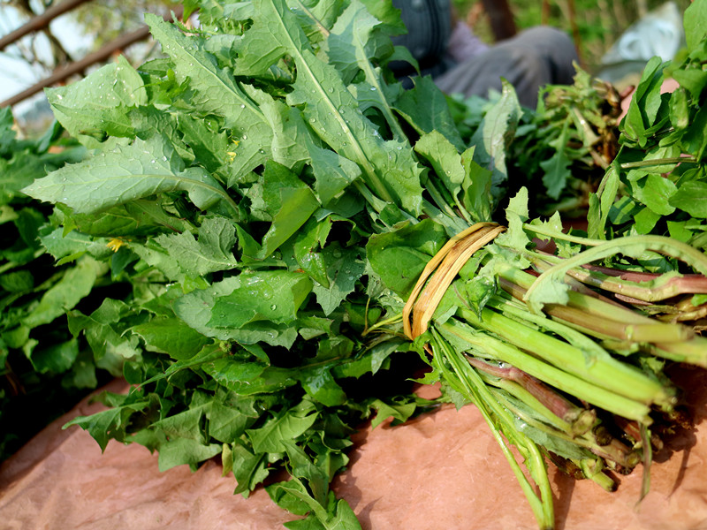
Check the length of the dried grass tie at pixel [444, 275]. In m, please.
0.082 m.
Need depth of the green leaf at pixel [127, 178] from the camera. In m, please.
0.482 m.
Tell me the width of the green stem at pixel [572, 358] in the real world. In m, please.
0.014 m.
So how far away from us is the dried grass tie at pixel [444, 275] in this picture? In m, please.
0.454 m.
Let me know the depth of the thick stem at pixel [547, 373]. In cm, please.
41.9 cm.
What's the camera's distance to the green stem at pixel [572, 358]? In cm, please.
40.7 cm.
